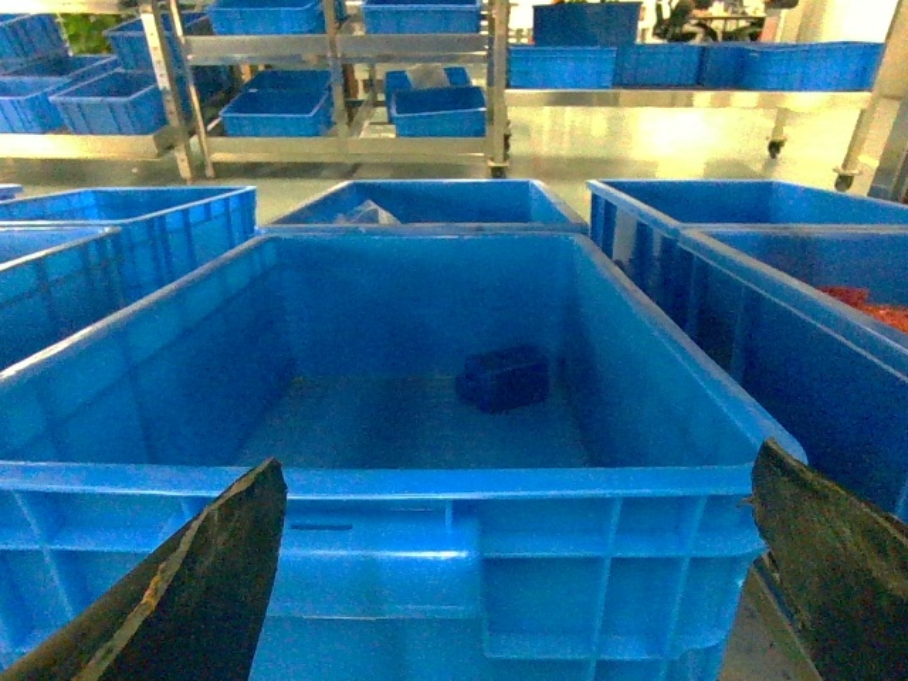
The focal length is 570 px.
Does the blue bin near column 426, row 490 lie left or right of the jaws?
(A) left (B) right
A
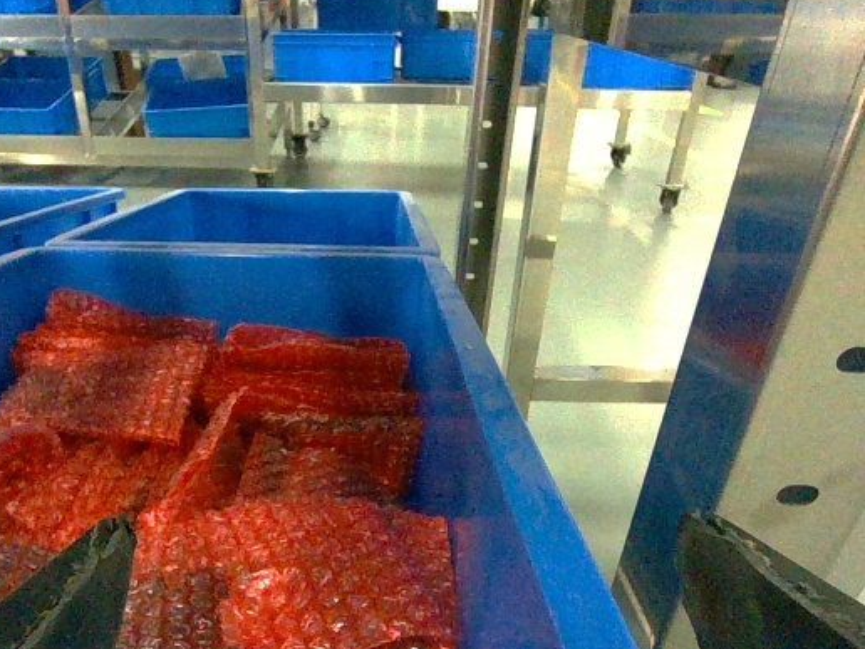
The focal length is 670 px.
Does the large blue bin near column 497, row 480 lie left or right of the jaws?
(A) left (B) right
B
